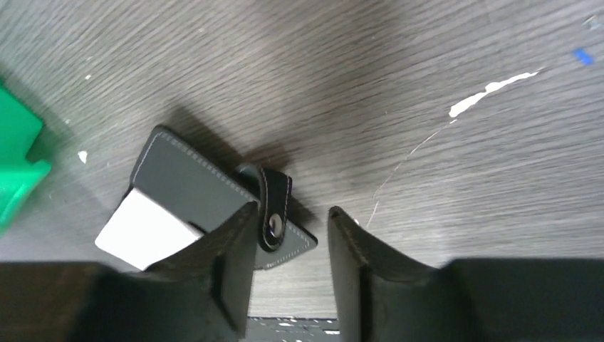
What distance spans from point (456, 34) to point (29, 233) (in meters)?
0.40

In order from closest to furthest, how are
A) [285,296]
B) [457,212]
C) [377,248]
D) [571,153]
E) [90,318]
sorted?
[90,318], [377,248], [571,153], [457,212], [285,296]

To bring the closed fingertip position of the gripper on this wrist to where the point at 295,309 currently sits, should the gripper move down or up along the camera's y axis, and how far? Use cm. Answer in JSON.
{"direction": "down", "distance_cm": 9.2}

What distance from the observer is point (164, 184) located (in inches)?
6.98

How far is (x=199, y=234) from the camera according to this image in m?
0.20

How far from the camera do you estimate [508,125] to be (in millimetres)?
116

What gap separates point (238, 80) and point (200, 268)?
9.1 cm

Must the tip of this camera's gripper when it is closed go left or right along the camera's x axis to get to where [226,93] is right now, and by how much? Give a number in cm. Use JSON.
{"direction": "left", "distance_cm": 3.0}

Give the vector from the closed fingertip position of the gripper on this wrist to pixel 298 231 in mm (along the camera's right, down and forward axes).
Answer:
(3, 13, 19)

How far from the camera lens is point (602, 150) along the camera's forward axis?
11.2 cm

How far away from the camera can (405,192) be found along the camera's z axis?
149 mm

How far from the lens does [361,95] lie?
0.13 m

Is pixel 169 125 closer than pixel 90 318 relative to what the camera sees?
No

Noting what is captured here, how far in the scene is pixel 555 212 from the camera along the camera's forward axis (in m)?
0.13

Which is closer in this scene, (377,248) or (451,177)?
(377,248)

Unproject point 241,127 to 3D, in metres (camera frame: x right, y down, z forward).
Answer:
(-0.028, -0.024, 0.153)

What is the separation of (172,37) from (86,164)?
129 mm

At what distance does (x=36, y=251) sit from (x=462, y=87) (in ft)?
1.42

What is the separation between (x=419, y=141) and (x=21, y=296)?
0.427 ft

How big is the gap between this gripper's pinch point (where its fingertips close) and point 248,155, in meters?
0.04

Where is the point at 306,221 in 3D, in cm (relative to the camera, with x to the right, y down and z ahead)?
(0.5, 2.8, 18.2)

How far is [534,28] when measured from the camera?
9.6cm

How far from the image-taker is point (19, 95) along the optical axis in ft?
0.61

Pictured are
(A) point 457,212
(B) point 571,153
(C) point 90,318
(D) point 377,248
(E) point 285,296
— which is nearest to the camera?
(C) point 90,318

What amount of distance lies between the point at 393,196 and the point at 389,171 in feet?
0.05

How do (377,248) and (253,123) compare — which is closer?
(377,248)

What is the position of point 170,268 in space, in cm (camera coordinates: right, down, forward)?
(-3.0, 2.2, 7.2)
